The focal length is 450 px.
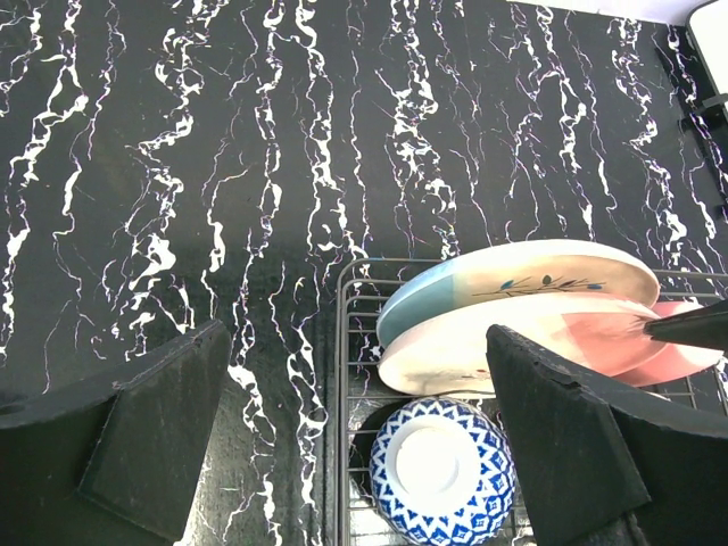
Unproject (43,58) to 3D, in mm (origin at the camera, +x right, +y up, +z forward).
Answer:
(-343, 233, 467)

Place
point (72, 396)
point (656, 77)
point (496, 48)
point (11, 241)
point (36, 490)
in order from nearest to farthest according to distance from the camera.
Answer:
point (36, 490)
point (72, 396)
point (11, 241)
point (496, 48)
point (656, 77)

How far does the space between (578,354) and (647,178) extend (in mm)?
376

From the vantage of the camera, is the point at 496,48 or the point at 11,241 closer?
the point at 11,241

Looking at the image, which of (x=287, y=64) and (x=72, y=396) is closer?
(x=72, y=396)

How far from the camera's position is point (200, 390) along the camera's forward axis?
0.123 metres

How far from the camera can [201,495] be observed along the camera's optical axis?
364mm

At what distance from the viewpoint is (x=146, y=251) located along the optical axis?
420mm

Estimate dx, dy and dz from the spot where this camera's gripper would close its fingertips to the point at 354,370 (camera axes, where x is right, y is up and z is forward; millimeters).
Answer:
(-9, -69, 272)

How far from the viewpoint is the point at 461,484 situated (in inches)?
11.96

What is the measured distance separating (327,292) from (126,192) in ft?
0.727

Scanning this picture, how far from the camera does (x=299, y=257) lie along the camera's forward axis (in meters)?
0.447

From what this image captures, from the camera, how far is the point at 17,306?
1.259 feet

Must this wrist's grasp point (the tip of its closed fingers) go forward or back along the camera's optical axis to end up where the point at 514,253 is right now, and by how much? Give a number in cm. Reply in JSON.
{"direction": "forward", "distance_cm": 11.8}

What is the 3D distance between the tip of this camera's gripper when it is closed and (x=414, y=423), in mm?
208

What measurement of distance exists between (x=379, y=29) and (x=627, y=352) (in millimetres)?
484

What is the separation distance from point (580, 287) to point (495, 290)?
0.059m

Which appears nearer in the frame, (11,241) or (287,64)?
(11,241)

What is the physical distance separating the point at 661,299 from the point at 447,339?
0.370 meters

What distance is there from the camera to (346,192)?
0.481 meters

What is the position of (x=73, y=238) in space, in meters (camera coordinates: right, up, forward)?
(-0.274, 0.036, 0.412)

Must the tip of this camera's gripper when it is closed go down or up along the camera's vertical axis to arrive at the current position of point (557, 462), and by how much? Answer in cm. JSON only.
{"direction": "down", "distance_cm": 2.2}

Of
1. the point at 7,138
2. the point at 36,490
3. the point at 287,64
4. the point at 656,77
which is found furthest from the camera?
the point at 656,77

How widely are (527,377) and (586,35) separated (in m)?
0.708

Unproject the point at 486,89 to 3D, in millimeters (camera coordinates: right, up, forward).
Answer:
(156, 243, 570)

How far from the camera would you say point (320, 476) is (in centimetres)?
38.5

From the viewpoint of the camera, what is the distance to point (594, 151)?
1.867 ft
